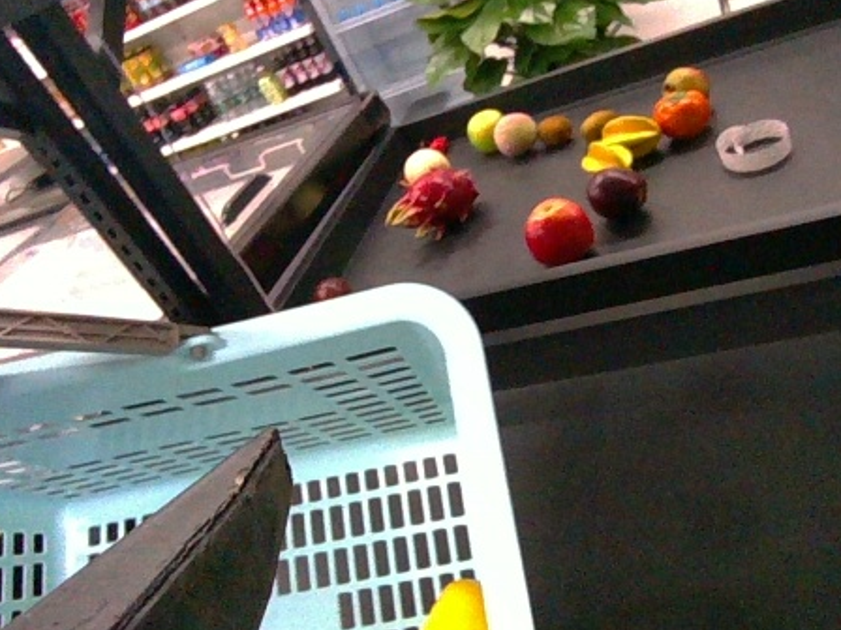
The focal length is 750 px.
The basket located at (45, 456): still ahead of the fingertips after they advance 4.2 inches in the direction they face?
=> yes
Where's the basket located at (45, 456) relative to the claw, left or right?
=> My answer: left.
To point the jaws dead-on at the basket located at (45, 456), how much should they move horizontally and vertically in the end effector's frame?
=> You'd move 11.1 inches to the left and 9.3 inches down.
